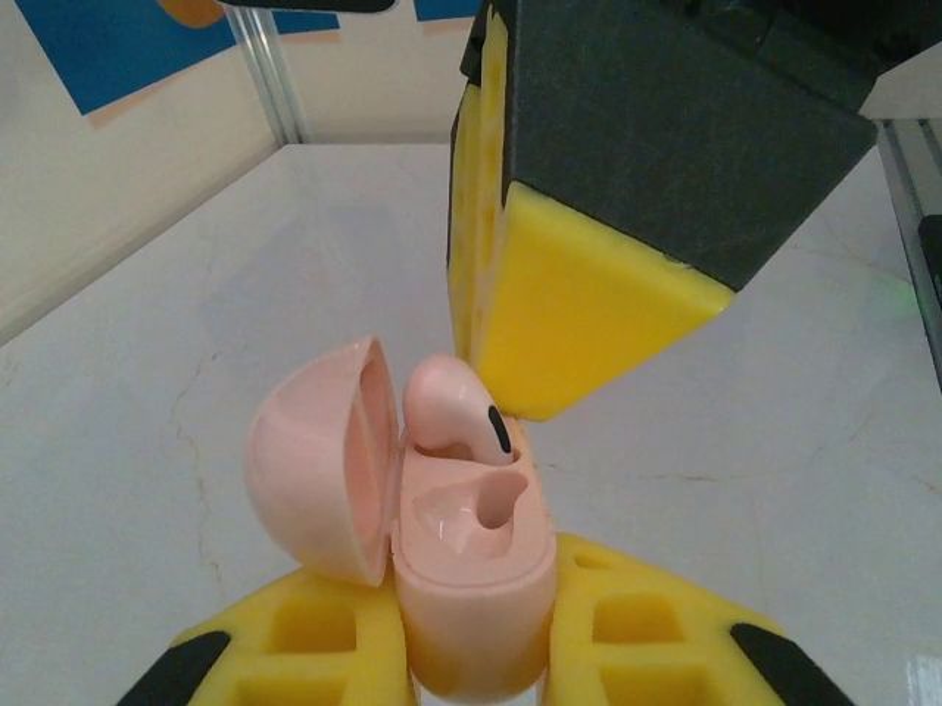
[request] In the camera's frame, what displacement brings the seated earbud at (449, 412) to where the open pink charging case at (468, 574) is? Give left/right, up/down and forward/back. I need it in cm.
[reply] right by 0.3, down by 1.7, back by 1.7
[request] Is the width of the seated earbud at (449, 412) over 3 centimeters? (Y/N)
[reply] N
